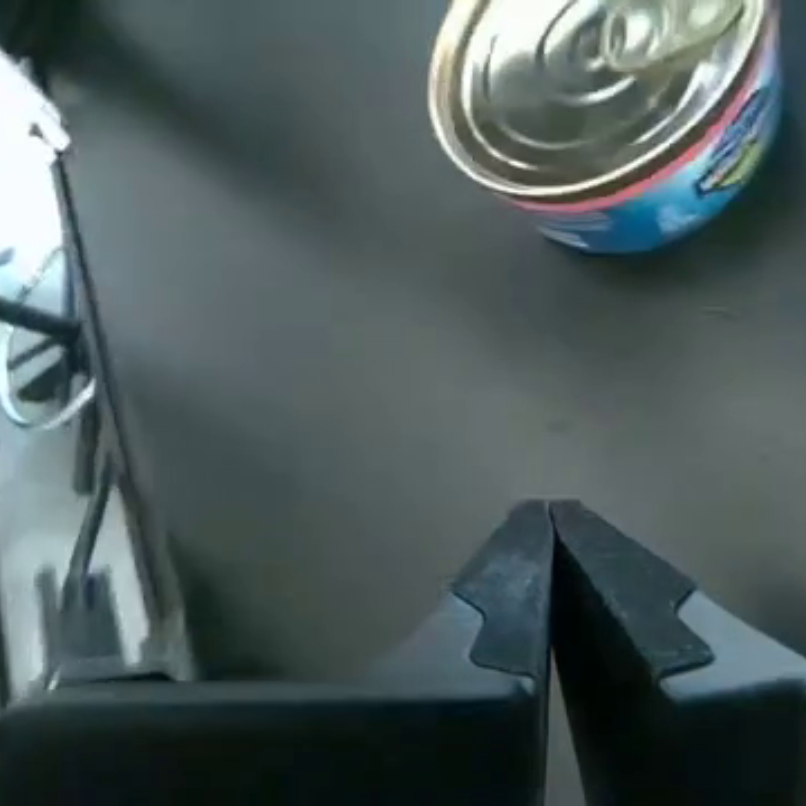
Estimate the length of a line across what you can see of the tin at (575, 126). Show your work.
Physical span ≈ 9.0 cm
Edge pixels: (433, 126), (778, 126)
Apparent span = 778 - 433 = 345 px
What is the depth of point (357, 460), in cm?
24.3
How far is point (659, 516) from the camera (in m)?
0.188
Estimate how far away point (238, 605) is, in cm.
25.3
